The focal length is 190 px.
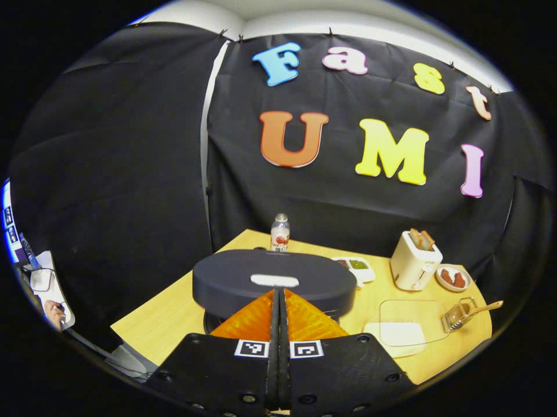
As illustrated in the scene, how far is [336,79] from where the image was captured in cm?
60.5

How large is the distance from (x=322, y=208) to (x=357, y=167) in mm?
256

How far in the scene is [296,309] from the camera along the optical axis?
4.02 inches

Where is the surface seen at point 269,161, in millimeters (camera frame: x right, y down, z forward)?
(-41, -237, 805)

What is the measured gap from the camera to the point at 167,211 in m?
0.744

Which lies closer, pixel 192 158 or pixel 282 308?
pixel 282 308

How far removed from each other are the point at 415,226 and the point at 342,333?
0.827 metres

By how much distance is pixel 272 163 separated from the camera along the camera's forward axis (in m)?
0.804

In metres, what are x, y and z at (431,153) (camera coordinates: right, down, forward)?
(0.674, -0.283, 0.573)

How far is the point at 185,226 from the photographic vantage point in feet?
2.769

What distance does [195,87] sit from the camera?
634mm

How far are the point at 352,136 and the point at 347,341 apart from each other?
79.0cm

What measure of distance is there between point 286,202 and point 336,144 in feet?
1.199

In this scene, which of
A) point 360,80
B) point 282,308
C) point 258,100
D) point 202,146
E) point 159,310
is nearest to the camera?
point 282,308

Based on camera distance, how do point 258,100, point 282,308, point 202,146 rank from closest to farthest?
point 282,308, point 258,100, point 202,146

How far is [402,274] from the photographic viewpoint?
1.472 ft

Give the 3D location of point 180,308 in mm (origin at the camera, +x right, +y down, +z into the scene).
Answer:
(-243, 278, 344)

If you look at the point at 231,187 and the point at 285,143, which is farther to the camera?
the point at 231,187

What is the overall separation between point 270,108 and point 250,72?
0.286 meters

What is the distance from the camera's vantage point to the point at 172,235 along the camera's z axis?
30.94 inches

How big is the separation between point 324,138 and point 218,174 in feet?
1.797

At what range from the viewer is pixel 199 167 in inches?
32.84
